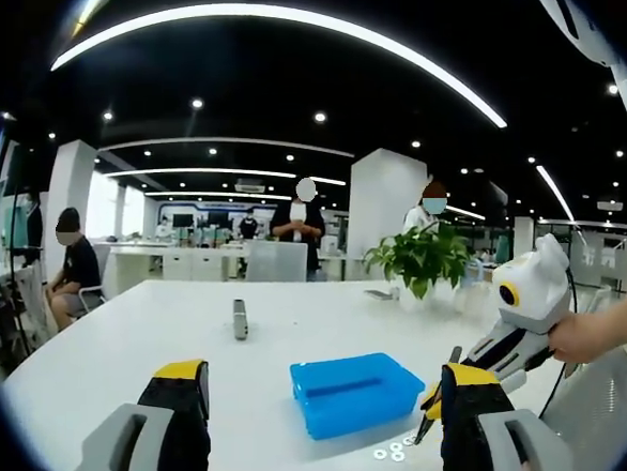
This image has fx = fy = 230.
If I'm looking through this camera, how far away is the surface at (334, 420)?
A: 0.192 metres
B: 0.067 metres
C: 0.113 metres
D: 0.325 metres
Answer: A
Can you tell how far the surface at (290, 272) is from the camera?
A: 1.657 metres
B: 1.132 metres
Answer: A
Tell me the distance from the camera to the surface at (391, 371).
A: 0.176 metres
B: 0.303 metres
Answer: B
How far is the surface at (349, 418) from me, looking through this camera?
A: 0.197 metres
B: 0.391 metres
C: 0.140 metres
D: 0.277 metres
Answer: A
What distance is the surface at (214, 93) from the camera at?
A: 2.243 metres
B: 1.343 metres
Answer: A
